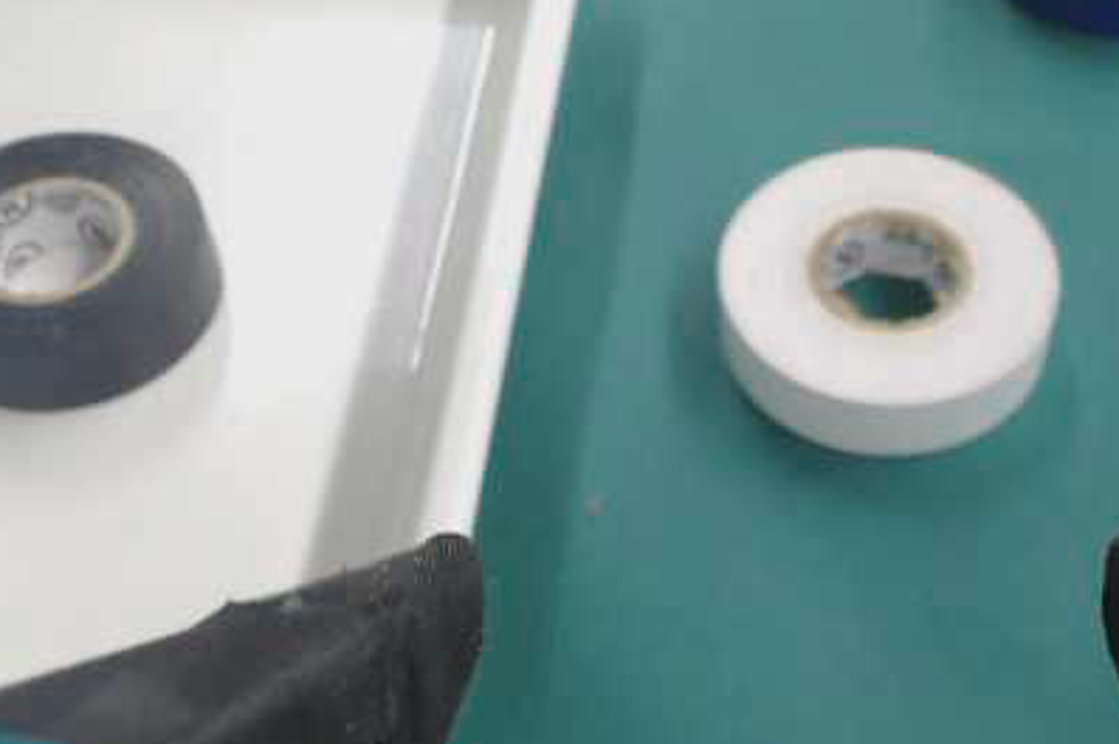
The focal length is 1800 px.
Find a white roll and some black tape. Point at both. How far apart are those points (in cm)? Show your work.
White roll: pixel (920, 373), depth: about 38.4 cm
Black tape: pixel (85, 212), depth: about 40.4 cm
Difference across the image: about 19.0 cm
Depth difference = 40.4 - 38.4 = 2.0 cm
Total distance = sqrt(difference across the image^2 + depth difference^2) = sqrt(19.0^2 + 2.0^2) = 19.1 cm
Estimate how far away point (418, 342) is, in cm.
40.8
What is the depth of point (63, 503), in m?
0.380
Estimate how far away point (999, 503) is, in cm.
38.8
